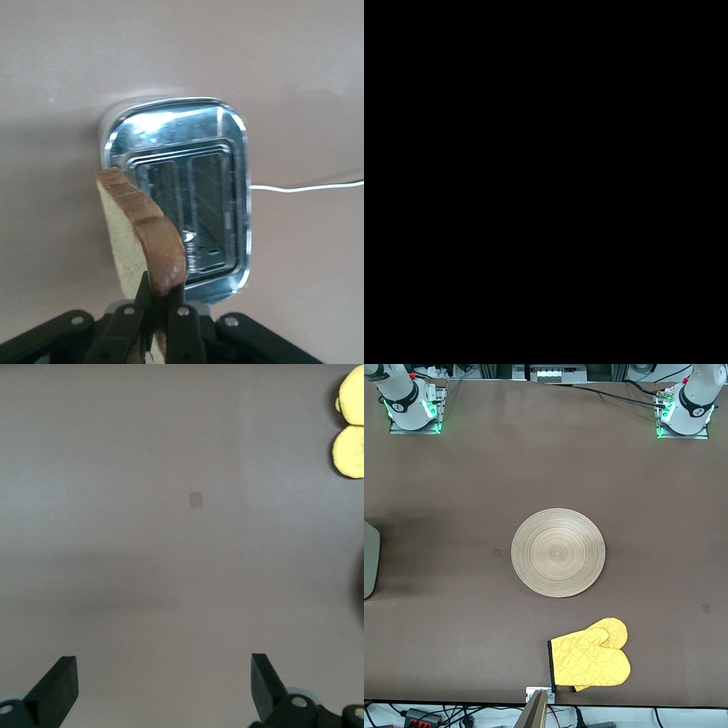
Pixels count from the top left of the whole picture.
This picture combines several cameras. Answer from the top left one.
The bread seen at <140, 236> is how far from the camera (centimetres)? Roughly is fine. 15
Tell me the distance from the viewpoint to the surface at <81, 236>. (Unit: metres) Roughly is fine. 0.48
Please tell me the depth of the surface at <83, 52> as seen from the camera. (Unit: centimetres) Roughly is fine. 41
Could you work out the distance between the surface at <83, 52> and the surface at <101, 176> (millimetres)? 295
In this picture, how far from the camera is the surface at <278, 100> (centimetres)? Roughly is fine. 52
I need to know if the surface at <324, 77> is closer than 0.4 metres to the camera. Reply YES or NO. NO.
